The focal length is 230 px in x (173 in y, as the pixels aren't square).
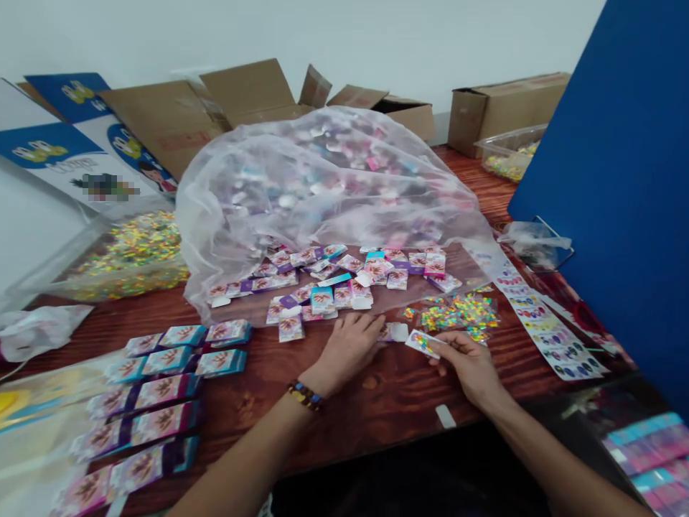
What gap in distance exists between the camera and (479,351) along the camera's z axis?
0.291 meters

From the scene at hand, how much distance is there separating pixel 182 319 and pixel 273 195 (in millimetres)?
434

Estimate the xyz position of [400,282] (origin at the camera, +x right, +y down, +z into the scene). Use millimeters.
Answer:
(120, 68, 462)

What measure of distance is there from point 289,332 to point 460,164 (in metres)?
0.968

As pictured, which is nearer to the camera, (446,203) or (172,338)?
(172,338)

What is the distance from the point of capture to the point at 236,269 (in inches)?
21.81

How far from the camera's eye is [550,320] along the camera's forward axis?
13.76 inches

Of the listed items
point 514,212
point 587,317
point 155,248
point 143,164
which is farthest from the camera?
point 143,164

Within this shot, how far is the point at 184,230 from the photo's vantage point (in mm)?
508

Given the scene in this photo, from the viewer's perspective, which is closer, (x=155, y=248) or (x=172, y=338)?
(x=172, y=338)

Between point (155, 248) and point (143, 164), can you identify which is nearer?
point (155, 248)

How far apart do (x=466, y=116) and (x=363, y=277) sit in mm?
922

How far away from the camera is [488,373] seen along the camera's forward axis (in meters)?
0.266

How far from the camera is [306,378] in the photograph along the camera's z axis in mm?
308

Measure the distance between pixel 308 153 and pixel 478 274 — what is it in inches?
24.30

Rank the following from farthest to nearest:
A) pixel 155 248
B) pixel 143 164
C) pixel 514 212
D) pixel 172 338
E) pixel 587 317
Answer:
pixel 143 164, pixel 155 248, pixel 514 212, pixel 172 338, pixel 587 317

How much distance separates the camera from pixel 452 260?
0.494 meters

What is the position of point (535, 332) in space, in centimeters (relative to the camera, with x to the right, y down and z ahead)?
(32.8, 17.0, 34.2)

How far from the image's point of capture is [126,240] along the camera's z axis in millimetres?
729

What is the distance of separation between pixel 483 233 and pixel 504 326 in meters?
0.266

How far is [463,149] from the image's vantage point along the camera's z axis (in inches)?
35.03

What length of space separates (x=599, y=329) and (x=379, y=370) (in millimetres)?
383

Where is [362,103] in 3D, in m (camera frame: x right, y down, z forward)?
(0.059, -0.649, 0.706)
